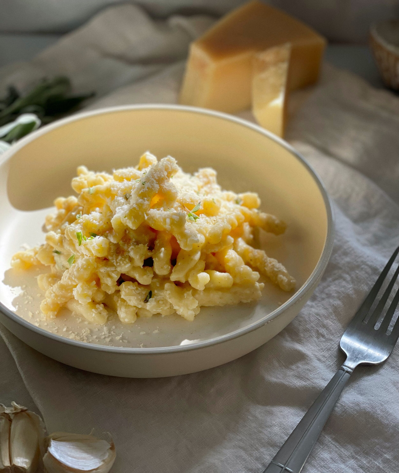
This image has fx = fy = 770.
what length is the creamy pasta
0.162 metres.
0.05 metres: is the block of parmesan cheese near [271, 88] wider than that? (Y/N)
N.
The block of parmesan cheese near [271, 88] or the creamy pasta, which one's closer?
The creamy pasta.
